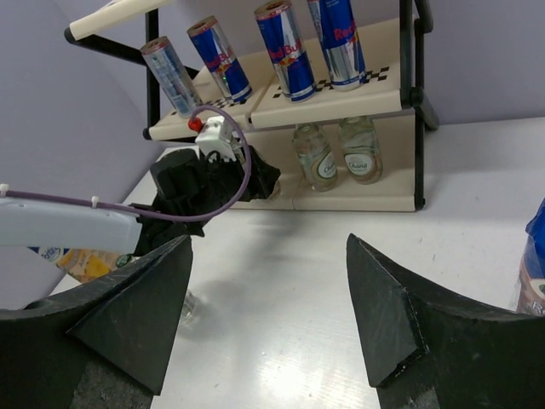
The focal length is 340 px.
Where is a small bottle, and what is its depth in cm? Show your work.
Location: (311, 144)
Endpoints: (300, 162), (330, 150)
Size in pixels = sqrt((330 - 300)**2 + (162 - 150)**2) = 32 px
Actual size ~ 5.8 cm
Distance = focal length * actual size / size in pixels = 340 * 5.8 / 32 = 61.6 cm
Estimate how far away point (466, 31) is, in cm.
55.4
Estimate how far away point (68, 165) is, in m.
0.85
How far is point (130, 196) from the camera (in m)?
0.98
